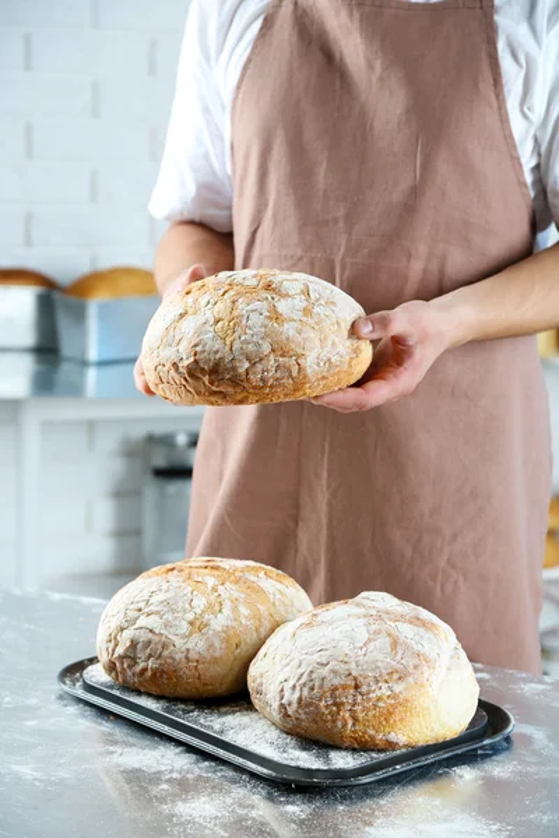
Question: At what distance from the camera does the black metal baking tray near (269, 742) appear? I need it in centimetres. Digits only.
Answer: 166.2

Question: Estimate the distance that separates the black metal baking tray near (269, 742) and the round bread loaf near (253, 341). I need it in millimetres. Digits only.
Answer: 397

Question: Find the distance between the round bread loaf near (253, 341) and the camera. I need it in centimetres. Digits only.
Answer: 181.6

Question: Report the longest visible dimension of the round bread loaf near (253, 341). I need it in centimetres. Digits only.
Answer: 22.2

